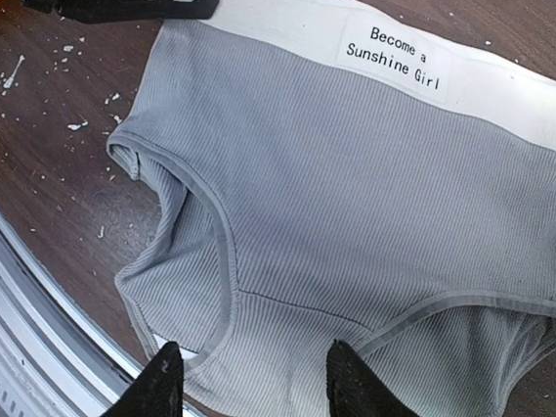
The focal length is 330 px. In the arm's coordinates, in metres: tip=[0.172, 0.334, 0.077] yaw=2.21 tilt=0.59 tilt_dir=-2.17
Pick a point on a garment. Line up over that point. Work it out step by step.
Garment: at (350, 166)
Spot straight below the gripper: (283, 307)
Error right in the image: about 0.036 m
Error up in the image: about 0.070 m
Image right, in the arm's axes = (cos(yaw), sin(yaw)) = (cos(2.21), sin(2.21)) = (-0.597, 0.803)
Image up, in the arm's axes = (-sin(yaw), cos(yaw)) = (-0.803, -0.597)
Move = error right * image right + error up * image up = 0.036 * (-0.597, 0.803) + 0.070 * (-0.803, -0.597) = (-0.078, -0.013) m
Goal = tip + move = (0.172, 0.334) + (-0.078, -0.013) = (0.094, 0.321) m
Length of the move = sqrt((-0.078)^2 + (-0.013)^2) = 0.079 m
Lined up before the move (within 0.02 m)? 0.079 >= 0.02, so no
